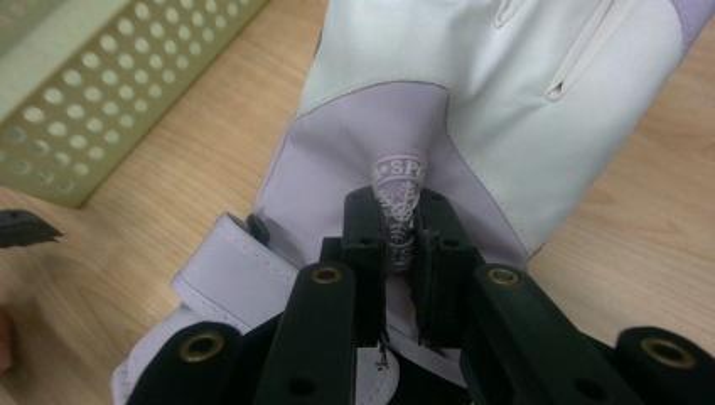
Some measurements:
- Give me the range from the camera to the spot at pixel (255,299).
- 11.9 centimetres
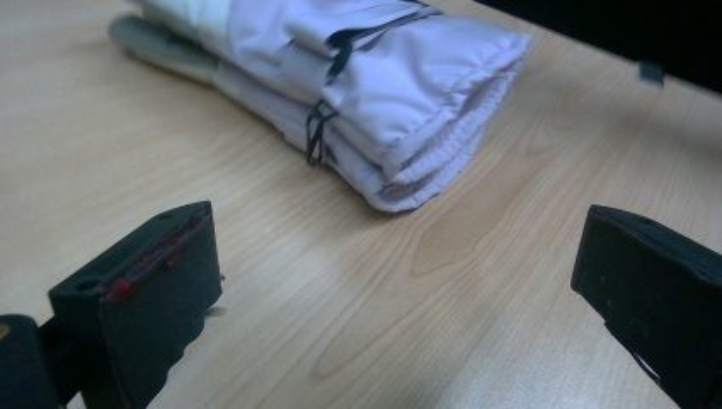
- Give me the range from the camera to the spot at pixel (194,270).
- 7.6 centimetres
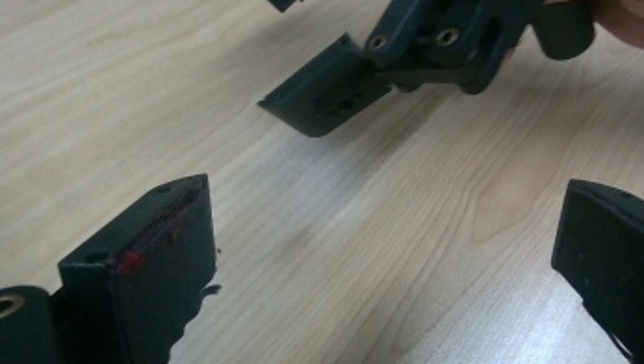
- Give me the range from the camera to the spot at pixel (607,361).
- 14.5 centimetres
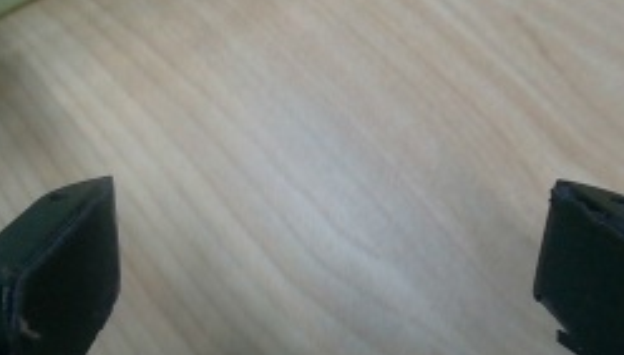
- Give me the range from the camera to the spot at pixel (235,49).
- 17.9 centimetres
